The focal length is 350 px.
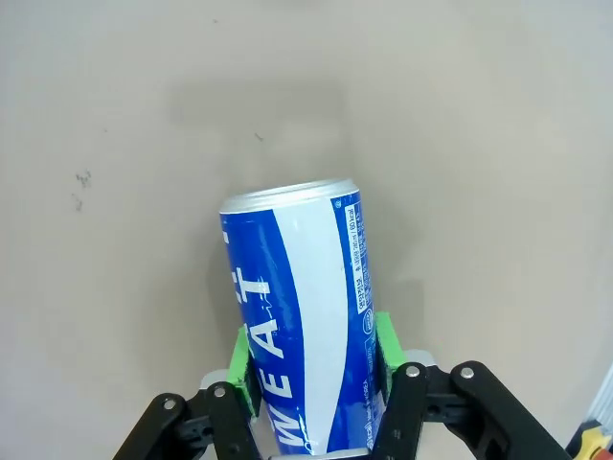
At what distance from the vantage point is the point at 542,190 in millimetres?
183

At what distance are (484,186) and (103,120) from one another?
0.194 metres

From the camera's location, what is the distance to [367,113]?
0.154m

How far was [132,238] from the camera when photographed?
5.50 inches

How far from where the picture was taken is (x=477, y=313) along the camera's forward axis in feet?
0.599

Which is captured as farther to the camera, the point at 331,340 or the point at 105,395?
the point at 105,395

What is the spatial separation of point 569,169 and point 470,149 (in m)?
0.097

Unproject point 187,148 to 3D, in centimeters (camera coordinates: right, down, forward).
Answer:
(-4.9, -3.8, 14.0)

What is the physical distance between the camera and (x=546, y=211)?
0.611ft

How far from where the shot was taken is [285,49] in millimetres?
142

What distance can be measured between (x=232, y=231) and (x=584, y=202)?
24.7 cm

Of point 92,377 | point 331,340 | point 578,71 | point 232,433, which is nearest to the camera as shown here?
point 232,433

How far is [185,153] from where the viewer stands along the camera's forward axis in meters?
0.140

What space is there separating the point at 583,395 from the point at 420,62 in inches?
13.03

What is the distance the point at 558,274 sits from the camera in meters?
0.196

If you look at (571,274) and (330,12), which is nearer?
(330,12)

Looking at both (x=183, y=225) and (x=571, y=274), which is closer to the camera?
(x=183, y=225)

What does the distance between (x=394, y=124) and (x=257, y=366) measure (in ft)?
0.407

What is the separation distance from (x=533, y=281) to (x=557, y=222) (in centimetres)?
4.4

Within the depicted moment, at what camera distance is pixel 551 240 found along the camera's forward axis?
7.50 inches

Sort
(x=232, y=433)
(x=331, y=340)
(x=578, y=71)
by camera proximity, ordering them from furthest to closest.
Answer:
(x=578, y=71)
(x=331, y=340)
(x=232, y=433)

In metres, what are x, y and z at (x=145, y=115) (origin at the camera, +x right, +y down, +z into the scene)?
(-0.068, -0.053, 0.134)

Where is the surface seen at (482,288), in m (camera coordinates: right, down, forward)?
(0.104, 0.030, 0.181)
